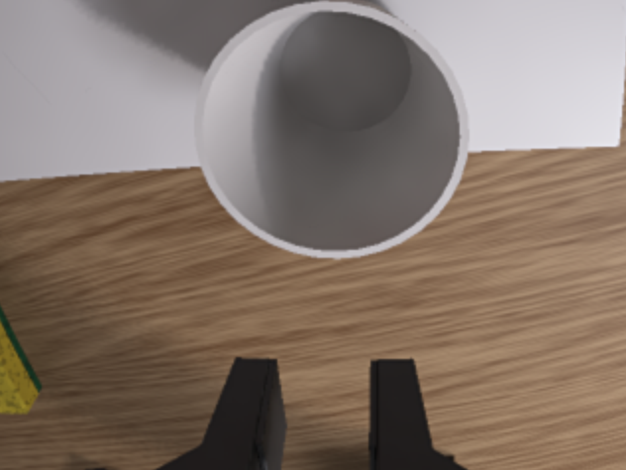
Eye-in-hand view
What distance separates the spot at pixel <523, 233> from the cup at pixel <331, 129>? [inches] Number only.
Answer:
4.3
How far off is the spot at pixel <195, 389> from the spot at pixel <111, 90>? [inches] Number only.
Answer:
7.4
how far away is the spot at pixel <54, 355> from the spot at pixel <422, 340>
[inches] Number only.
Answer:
9.0
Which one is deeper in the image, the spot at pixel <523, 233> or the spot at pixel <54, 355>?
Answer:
spot at pixel <54, 355>
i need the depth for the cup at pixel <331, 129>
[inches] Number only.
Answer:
11.5
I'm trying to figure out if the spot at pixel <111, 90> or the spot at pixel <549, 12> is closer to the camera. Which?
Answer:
spot at pixel <549, 12>
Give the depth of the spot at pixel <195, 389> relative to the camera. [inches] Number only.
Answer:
15.3
